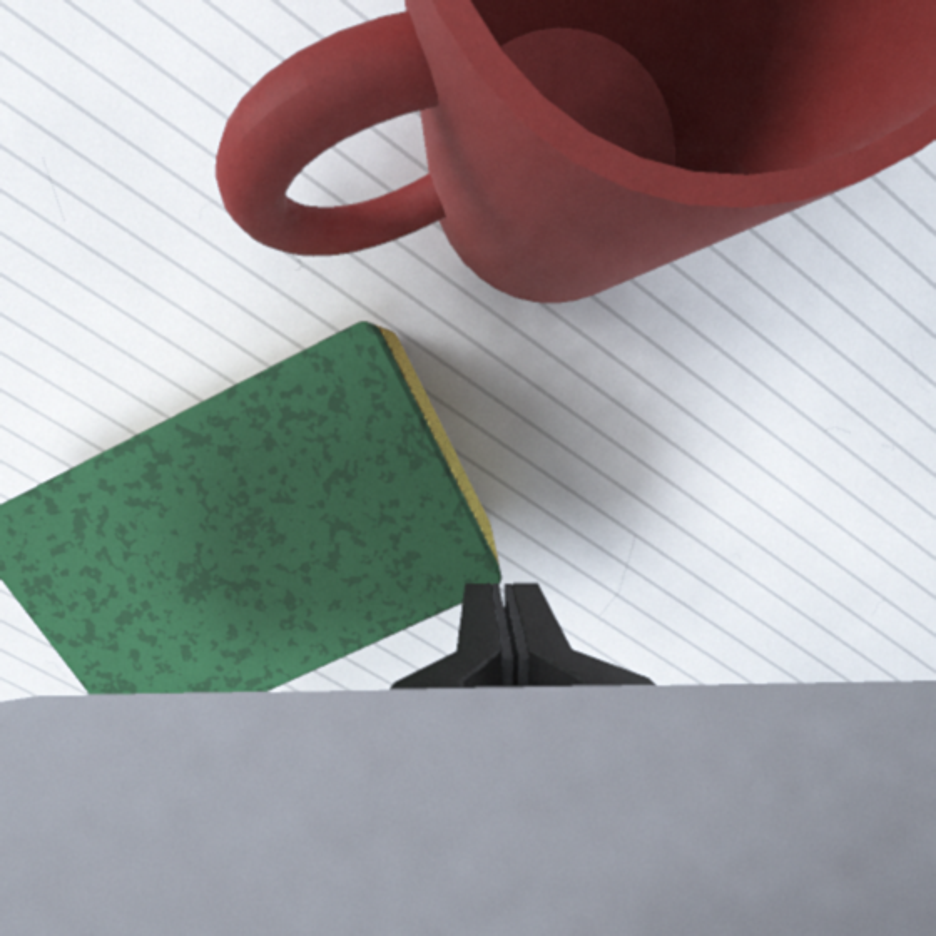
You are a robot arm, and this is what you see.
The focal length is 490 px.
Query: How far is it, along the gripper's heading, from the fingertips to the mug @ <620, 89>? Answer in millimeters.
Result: About 47 millimeters.
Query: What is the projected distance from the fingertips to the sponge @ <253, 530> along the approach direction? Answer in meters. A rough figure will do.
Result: Around 0.01 meters to go.
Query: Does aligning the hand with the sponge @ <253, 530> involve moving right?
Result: nope
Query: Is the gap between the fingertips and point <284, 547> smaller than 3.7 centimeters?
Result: nope
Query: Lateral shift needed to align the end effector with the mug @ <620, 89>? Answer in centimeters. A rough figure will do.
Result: Should be 3 centimeters to the right.
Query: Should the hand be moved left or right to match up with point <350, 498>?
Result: Left!
